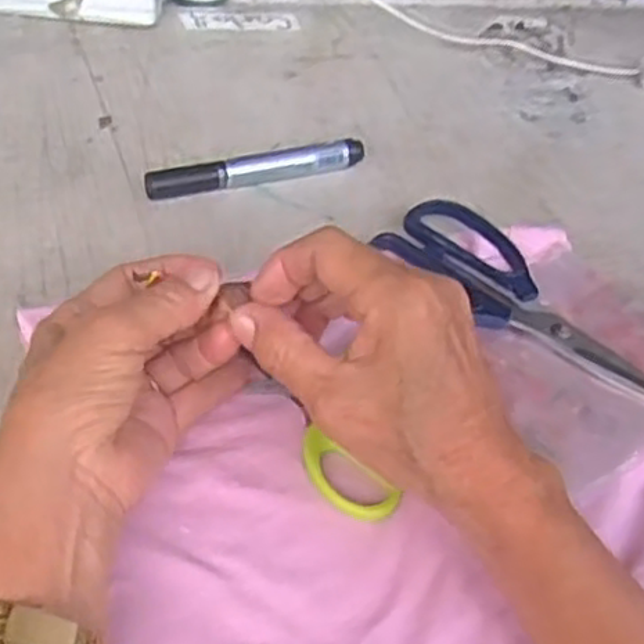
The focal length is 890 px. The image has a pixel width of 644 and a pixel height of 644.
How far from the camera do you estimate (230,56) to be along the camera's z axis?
0.654m

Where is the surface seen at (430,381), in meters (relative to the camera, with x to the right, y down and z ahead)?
(0.036, 0.021, 0.310)

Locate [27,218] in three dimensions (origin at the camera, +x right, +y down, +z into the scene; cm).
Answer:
(-16.1, -5.6, 47.9)

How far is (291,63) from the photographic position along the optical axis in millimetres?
657

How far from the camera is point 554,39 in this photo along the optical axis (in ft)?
2.505

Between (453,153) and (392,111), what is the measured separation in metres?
0.057

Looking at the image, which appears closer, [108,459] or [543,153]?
[108,459]

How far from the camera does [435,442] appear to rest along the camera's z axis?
31.0 centimetres

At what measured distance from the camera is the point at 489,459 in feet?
1.025

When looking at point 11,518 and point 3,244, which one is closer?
point 11,518

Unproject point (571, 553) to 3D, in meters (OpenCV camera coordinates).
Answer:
(0.084, 0.079, 0.307)

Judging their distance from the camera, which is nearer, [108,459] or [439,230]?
[108,459]

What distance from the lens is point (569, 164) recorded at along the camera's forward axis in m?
0.614

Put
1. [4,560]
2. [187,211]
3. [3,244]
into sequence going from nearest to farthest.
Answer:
[4,560], [3,244], [187,211]

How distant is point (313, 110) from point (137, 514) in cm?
35.1

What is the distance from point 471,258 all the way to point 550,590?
0.742 feet

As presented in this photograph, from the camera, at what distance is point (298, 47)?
67.9 cm

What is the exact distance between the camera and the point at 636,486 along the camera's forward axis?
40.3cm

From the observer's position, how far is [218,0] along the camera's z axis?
73.6cm

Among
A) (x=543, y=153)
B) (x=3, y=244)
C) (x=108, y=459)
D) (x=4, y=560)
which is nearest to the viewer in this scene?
(x=4, y=560)

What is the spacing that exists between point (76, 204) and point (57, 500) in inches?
9.92

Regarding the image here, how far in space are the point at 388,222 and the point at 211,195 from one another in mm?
102

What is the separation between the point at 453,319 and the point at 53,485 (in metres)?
0.151
